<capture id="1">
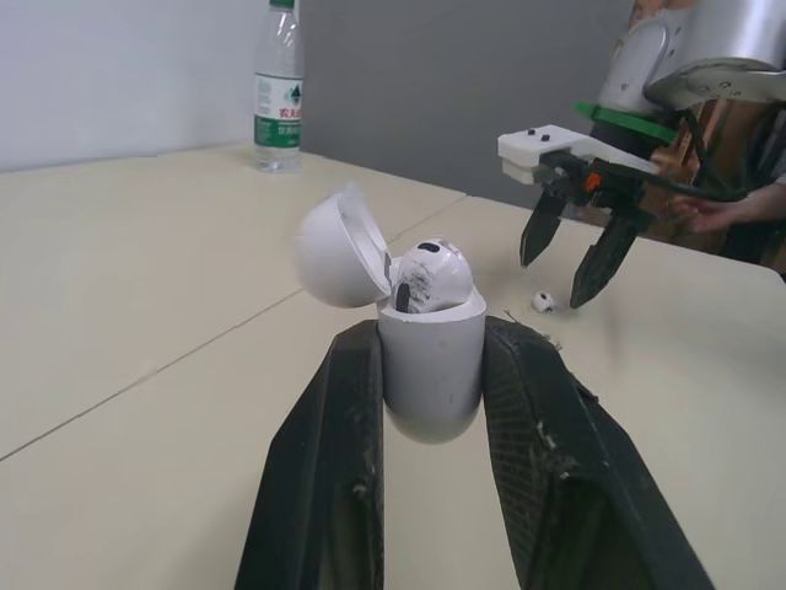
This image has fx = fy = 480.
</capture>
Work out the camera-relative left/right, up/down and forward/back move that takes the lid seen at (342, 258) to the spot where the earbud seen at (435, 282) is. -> right: 16 mm, down: 4 mm, back: 2 mm
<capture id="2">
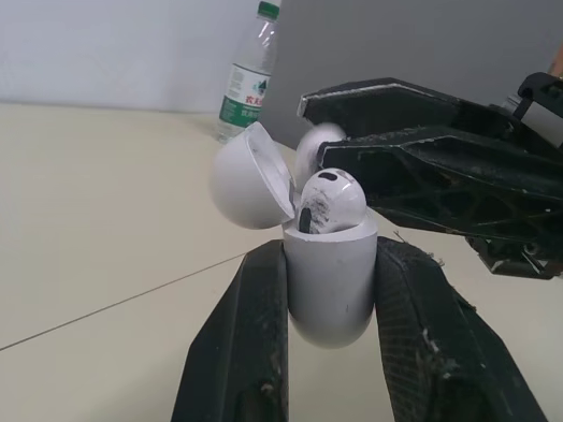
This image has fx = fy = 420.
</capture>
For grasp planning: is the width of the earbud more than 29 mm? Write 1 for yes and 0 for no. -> 0
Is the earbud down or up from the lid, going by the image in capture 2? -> down
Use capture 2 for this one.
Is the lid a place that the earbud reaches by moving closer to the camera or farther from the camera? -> farther
